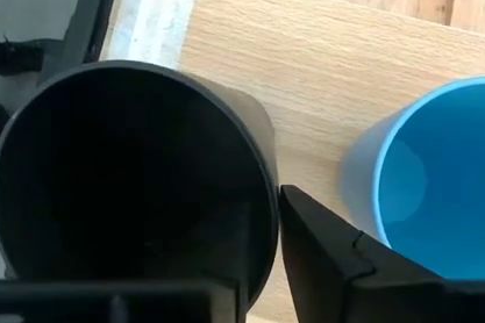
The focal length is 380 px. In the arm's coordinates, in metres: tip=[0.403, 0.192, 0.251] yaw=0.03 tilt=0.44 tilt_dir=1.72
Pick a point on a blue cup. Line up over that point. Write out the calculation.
Blue cup: pixel (476, 177)
Where the gripper would land: (264, 180)
Offset right in the image ≈ 0.100 m
Offset up in the image ≈ 0.004 m
Image right, in the arm's axes = (cos(yaw), sin(yaw)) = (cos(0.03), sin(0.03)) = (1.000, 0.030)
Image up, in the arm's axes = (-sin(yaw), cos(yaw)) = (-0.030, 1.000)
Move = offset right × image right + offset up × image up = 0.100 × (1.000, 0.030) + 0.004 × (-0.030, 1.000) = (0.100, 0.007) m
Target = tip + move = (0.403, 0.192) + (0.100, 0.007) = (0.503, 0.199) m
Distance to move = √(0.100² + 0.007²) = 0.100 m
Lined up before moving (within 0.02 m)? 0.100 ≥ 0.02, so no
